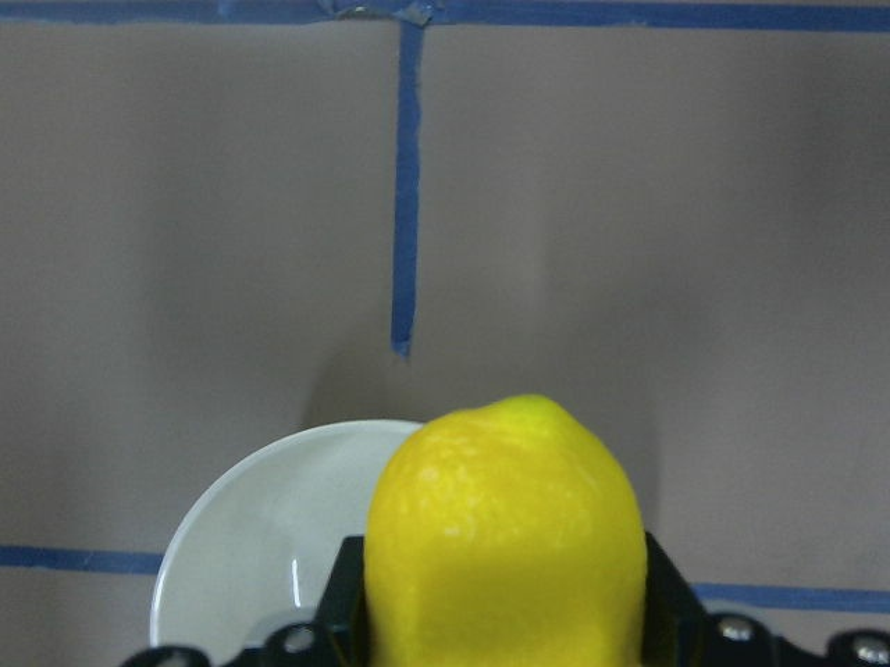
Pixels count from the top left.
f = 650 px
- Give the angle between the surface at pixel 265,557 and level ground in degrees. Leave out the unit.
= 65
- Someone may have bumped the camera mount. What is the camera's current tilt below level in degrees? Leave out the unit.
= 84
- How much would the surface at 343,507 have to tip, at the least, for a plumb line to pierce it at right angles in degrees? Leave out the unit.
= 8
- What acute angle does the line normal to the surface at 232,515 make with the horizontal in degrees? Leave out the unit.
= 17
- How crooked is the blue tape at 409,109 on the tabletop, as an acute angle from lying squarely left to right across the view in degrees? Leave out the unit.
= 88
